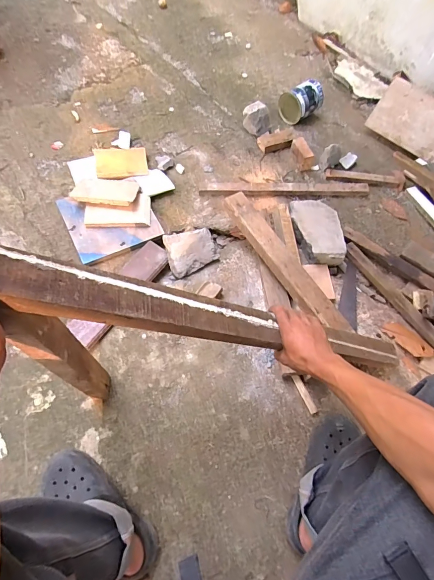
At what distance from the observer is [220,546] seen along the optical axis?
69.5 centimetres

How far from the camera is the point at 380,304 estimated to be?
959 mm

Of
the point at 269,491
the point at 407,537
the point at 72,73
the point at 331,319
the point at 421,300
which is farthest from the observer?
the point at 72,73

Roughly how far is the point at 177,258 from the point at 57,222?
405 millimetres

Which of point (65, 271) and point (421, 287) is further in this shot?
point (421, 287)

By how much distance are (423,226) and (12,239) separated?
1.252 m

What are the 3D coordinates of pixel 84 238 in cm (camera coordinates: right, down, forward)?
(-38.2, -15.0, 99.0)

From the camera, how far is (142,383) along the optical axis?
0.834 metres

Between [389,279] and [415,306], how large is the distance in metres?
0.104

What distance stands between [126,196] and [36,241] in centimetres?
29.3

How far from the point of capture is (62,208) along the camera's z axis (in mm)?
1041

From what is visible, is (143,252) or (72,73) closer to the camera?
(143,252)

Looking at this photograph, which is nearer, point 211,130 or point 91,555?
point 91,555

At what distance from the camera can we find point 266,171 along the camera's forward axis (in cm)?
117.9

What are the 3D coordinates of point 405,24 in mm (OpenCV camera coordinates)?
(716, -1006, 1299)

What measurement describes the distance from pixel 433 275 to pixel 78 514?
1014 millimetres

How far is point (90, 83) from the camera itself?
4.491 feet

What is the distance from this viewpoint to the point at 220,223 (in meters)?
1.070

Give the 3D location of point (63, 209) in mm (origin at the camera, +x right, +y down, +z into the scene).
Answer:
(-465, -245, 1039)

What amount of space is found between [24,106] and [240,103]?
31.92 inches

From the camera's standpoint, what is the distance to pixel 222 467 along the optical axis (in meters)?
0.759

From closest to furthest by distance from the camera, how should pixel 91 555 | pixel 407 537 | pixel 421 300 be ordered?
pixel 407 537
pixel 91 555
pixel 421 300

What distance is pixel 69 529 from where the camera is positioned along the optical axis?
52.1 cm
